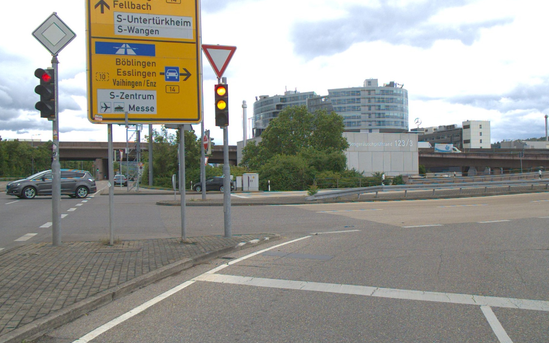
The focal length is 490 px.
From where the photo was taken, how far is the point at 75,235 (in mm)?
12366

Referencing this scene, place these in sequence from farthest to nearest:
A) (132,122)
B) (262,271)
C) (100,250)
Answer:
1. (132,122)
2. (100,250)
3. (262,271)

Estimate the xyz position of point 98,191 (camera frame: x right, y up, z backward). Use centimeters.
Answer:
(-1066, -116, -2984)

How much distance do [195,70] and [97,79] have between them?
6.42 ft

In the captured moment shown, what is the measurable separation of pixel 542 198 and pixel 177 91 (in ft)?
73.4

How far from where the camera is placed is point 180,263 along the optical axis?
748cm

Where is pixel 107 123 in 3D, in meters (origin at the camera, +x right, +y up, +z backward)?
(-3.34, 0.92, -9.85)

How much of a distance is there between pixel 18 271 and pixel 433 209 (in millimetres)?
16365

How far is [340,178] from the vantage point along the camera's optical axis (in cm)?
5038

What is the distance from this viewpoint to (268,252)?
9.34m

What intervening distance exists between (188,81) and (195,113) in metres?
0.65

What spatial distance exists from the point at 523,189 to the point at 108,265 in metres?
29.5

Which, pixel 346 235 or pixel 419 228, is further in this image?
pixel 419 228

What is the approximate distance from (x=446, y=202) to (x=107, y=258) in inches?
765

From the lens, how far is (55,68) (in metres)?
9.67

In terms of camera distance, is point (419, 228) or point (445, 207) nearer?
point (419, 228)

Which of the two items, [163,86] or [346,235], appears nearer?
[163,86]

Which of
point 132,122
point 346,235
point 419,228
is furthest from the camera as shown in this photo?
point 419,228

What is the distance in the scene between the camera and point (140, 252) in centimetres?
913

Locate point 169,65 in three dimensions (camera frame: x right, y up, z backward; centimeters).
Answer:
(-218, 211, -1017)

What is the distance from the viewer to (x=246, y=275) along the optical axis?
730 centimetres

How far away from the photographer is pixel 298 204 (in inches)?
940

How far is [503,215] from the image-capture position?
682 inches
